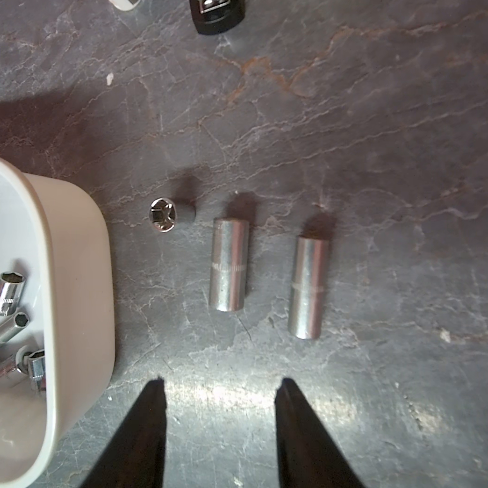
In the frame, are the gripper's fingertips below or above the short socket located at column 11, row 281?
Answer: below
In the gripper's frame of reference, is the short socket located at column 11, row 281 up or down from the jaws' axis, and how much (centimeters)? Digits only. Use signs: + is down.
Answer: +5.3
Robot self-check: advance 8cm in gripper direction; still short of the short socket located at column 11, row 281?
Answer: yes
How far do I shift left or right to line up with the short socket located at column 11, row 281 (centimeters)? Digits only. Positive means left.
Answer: +15.3
